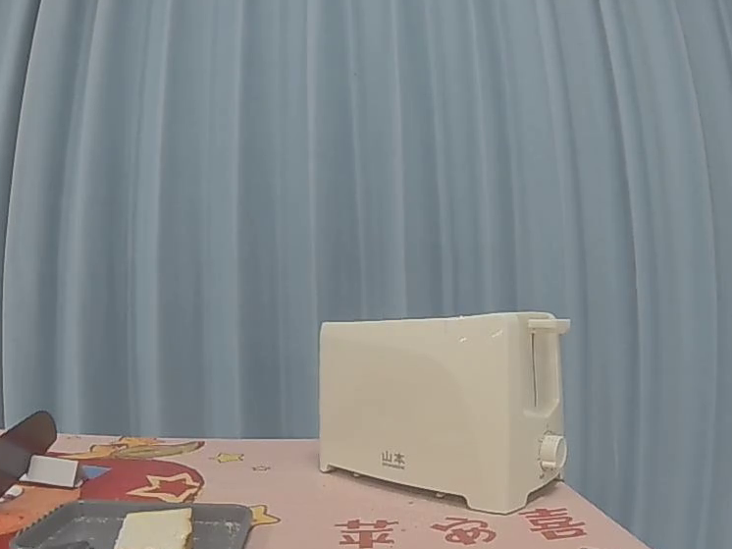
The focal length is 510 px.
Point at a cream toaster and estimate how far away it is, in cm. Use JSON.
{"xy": [440, 407], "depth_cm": 42.2}
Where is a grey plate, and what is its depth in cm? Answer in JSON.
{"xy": [224, 526], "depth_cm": 36.4}
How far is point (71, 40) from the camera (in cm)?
126.5
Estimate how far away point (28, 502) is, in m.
0.405
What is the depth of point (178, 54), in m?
1.247
